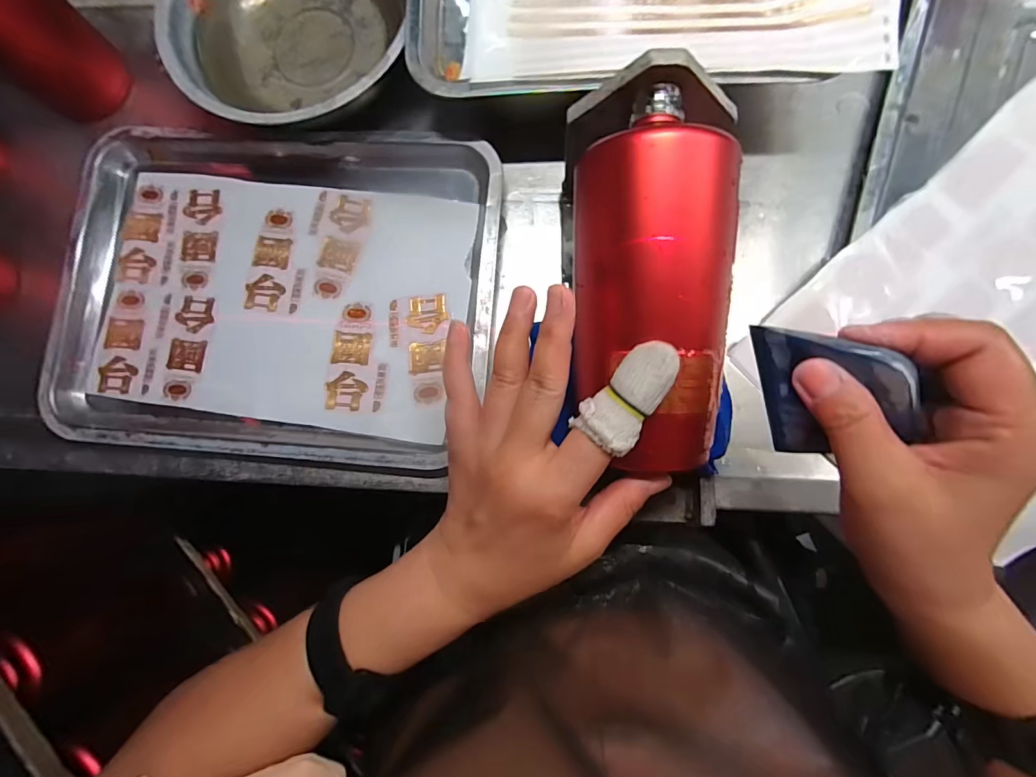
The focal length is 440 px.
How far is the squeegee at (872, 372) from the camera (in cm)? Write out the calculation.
Opposite edges: (761, 390), (922, 390)
Actual size ≈ 7.5 cm
Size in pixels = 922 − 761 = 161 px
Distance from the camera = focal length × actual size ÷ size in pixels = 440 × 7.5 ÷ 161 = 20.5 cm
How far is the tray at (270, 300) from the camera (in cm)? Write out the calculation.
Opposite edges: (57, 300), (494, 300)
Actual size ≈ 34.6 cm
Size in pixels = 494 − 57 = 437 px
Distance from the camera = focal length × actual size ÷ size in pixels = 440 × 34.6 ÷ 437 = 34.8 cm
